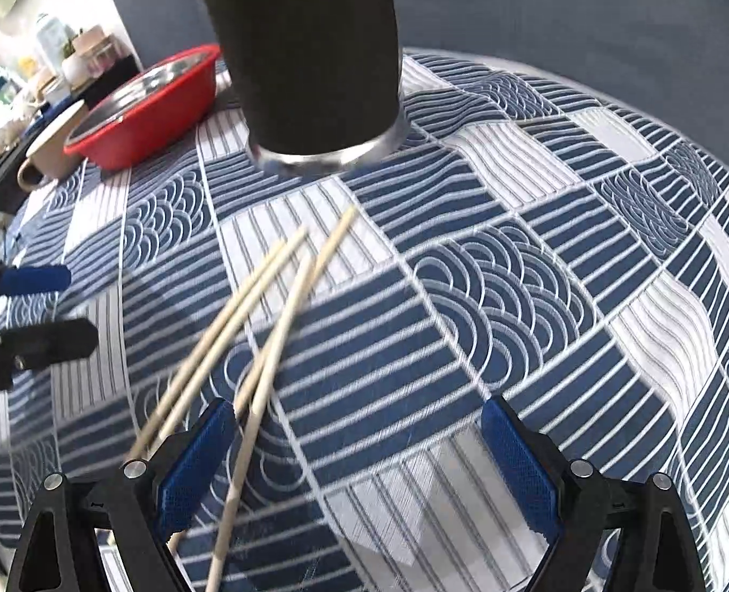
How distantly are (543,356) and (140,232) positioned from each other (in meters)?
0.25

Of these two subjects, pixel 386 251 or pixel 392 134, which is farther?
pixel 392 134

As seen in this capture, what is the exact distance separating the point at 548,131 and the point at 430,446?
240mm

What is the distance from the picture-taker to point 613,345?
0.12m

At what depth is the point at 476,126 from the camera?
206 mm

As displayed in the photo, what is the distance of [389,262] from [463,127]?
13.1cm

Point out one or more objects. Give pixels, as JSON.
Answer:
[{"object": "beige mug", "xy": [52, 148]}]

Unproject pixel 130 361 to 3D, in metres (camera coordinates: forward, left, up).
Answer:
(0.137, 0.121, -0.033)

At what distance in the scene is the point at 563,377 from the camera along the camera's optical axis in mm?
118

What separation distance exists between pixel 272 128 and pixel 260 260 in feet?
0.27

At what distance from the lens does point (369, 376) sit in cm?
12.6

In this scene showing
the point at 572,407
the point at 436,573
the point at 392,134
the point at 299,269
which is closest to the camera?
the point at 436,573

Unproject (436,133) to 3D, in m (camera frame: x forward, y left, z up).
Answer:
(0.204, -0.050, 0.112)

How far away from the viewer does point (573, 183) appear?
17.5 cm

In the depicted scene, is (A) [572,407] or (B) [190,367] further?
(B) [190,367]

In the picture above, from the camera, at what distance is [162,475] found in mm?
61

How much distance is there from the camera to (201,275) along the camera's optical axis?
15.9 cm

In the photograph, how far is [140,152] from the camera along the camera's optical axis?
0.21 metres
